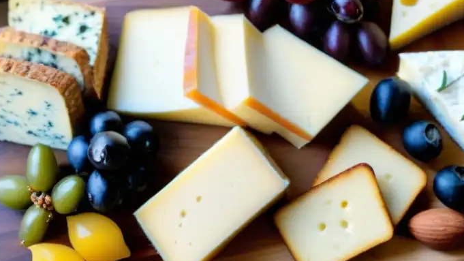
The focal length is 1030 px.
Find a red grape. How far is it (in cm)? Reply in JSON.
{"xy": [266, 6], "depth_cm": 51.8}
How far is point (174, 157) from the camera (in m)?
0.518
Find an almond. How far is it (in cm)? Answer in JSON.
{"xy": [441, 228], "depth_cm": 48.6}
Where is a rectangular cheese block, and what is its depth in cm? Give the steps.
Pixel: (211, 202)
Endpoints: (158, 252), (266, 150)
Size in pixels = √((266 − 158)² + (252 − 150)²) = 149 px
True size ≈ 7.1 cm
Depth = focal length × true size / size in pixels = 1030 × 7.1 / 149 = 49.1 cm
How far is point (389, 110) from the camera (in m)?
0.502
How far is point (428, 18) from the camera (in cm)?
51.9
